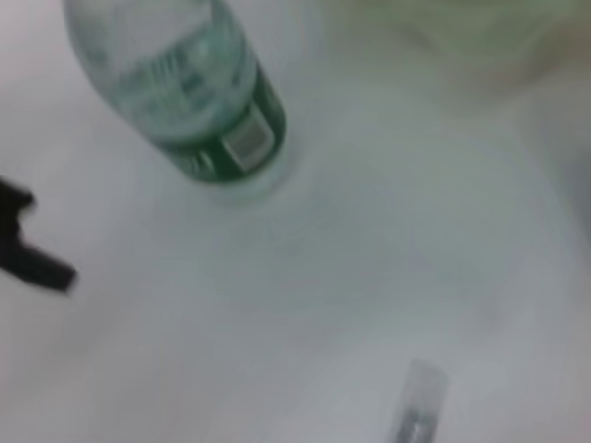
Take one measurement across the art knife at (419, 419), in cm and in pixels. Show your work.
Real span ≈ 1.7 cm
Edge pixels: (398, 413), (437, 424)
Apparent span = √((437 − 398)² + (424 − 413)²) = 41 px
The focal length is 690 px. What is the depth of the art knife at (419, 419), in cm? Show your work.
Depth = focal length × real span / apparent span = 690 × 1.7 / 41 = 28.6 cm
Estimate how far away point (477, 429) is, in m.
0.29
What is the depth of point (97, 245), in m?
0.34
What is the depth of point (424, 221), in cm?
33.2
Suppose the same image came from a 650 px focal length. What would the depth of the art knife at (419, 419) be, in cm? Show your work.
Depth = focal length × real span / apparent span = 650 × 1.7 / 41 = 27.0 cm
